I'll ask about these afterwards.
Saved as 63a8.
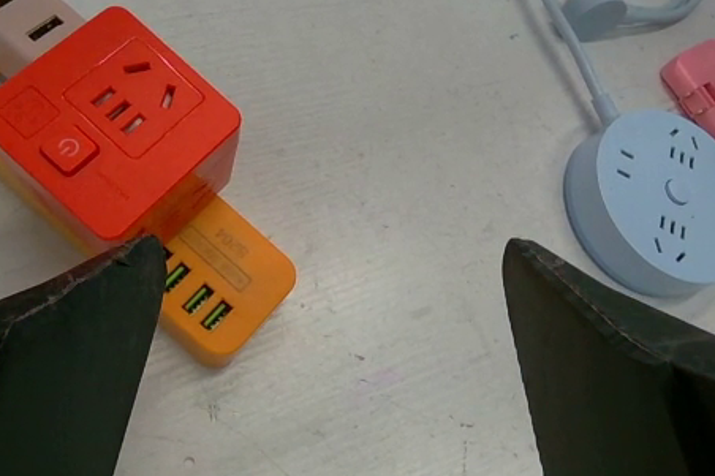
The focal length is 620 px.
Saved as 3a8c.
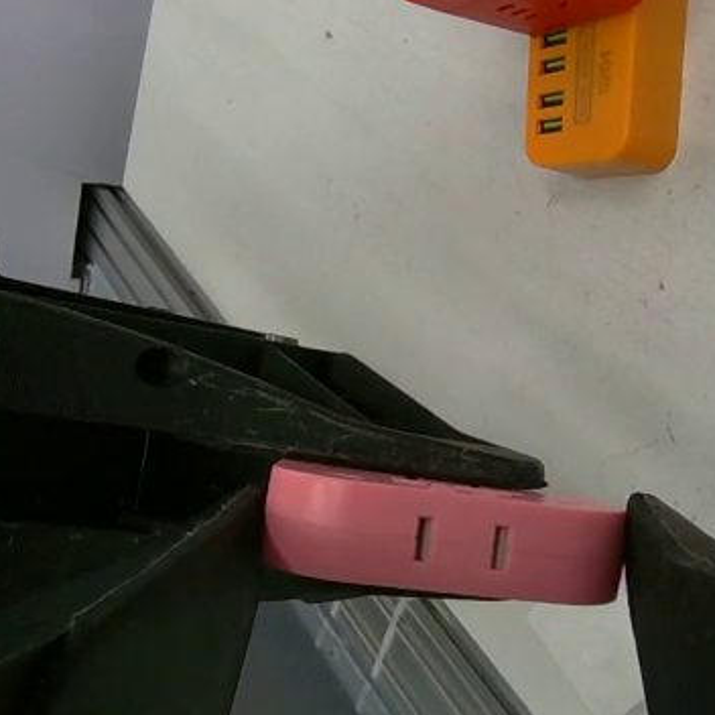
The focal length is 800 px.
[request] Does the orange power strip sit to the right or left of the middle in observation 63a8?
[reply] Left
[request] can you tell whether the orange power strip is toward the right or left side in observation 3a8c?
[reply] Right
